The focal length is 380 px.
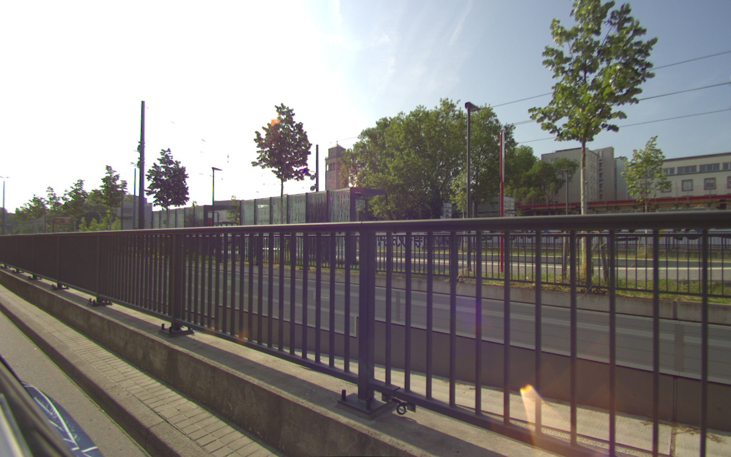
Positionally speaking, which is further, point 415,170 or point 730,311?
point 415,170

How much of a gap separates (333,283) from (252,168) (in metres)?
6.42

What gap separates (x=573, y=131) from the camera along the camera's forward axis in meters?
7.90

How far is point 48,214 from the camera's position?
132 feet

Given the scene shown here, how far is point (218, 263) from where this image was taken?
1424 cm

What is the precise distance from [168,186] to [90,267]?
1661cm

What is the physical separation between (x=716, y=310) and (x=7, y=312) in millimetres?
11436

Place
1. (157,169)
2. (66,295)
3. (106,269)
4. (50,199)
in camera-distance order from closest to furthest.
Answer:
(106,269)
(66,295)
(157,169)
(50,199)

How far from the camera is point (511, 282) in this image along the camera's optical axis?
295 inches

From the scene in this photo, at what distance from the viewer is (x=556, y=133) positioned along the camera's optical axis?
8.28 meters

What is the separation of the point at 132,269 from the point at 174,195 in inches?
700

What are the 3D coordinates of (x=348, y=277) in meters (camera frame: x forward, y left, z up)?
(9.82, 0.28, -1.26)

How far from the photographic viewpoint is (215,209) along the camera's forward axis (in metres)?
21.0

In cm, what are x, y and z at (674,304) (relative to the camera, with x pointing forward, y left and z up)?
(555, -460, -109)

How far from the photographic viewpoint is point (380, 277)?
927 cm

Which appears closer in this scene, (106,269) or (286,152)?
(106,269)

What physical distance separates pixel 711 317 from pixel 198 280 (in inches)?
589

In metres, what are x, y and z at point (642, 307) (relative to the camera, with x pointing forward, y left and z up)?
(5.78, -4.30, -1.19)

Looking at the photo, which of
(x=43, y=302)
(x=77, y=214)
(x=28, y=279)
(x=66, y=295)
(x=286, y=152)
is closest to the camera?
(x=66, y=295)

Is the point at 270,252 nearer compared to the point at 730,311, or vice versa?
the point at 730,311

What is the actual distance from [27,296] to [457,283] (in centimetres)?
884

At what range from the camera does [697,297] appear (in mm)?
5839

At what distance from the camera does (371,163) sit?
52746mm
